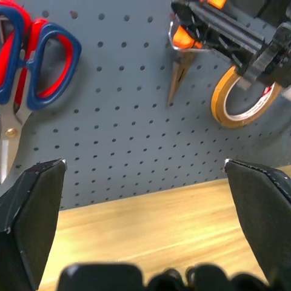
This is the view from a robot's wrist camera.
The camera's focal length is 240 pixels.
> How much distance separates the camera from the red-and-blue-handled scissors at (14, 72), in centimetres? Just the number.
19.0
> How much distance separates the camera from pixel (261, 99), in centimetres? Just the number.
35.5
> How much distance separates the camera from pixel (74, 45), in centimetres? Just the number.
20.2
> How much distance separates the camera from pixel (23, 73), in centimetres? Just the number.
20.1
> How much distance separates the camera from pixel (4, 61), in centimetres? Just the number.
18.6
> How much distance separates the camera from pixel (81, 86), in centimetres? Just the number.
24.7
